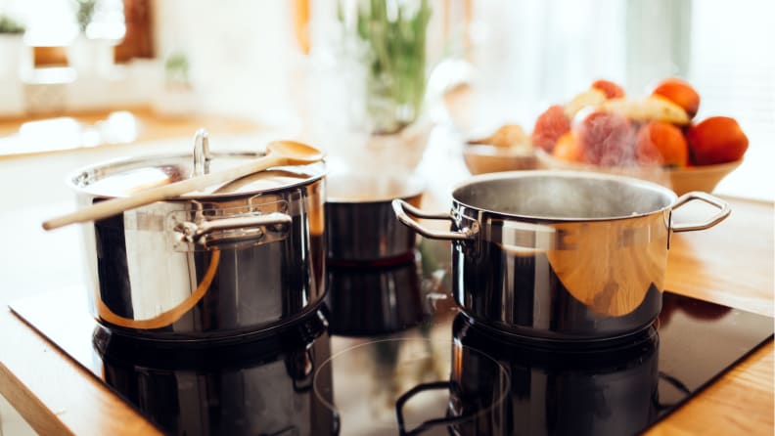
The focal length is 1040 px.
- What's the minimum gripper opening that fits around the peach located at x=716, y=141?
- About 7 cm
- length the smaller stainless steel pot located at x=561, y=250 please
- About 30 cm
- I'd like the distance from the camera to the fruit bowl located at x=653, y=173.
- About 129 cm
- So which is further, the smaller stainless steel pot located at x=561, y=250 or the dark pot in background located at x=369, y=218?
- The dark pot in background
